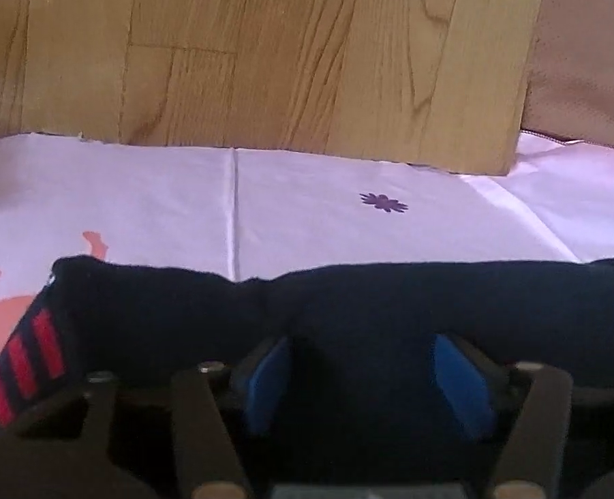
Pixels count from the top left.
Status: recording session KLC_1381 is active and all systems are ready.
How far does the point at [13, 442] lie from the point of view of this shot?
6.8 cm
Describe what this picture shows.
A dark piece of fabric with red stripes at one side lies on a pale pink cloth, with a wood-patterned surface beyond it and gripper parts in the foreground.
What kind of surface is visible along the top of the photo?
A surface with a light brown wood-grain pattern runs along the top.
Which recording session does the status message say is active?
The active recording session is KLC_1381.
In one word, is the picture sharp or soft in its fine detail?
Soft
